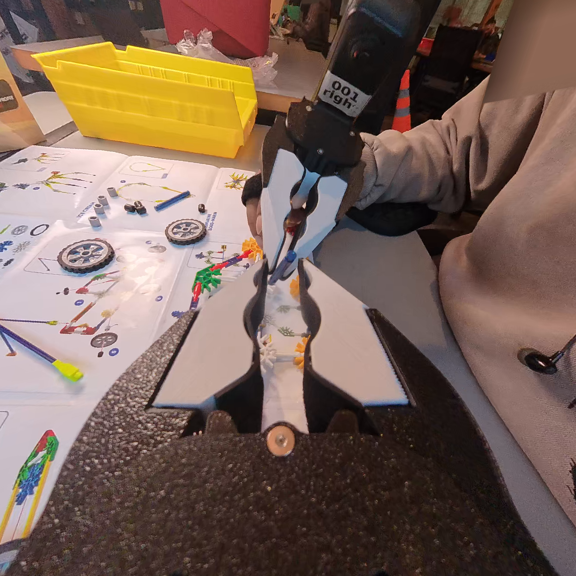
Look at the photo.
Does the surface at (296,189) lie farther from the camera than the surface at (403,137)? Return a boolean.
False

For the surface at (6,241) and the surface at (174,371), which is farther from the camera?
The surface at (6,241).

Judging from the image, how far is the surface at (225,311) from the surface at (403,137)?
36.2 centimeters.

